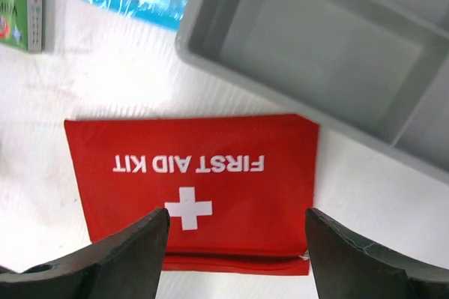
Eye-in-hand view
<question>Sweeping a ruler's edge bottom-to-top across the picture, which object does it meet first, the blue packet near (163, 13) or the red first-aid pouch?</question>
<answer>The red first-aid pouch</answer>
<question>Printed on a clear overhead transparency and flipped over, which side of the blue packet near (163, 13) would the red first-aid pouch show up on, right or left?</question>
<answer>Left</answer>
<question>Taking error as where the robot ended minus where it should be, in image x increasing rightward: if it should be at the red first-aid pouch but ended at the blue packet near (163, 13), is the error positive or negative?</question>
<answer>Negative</answer>
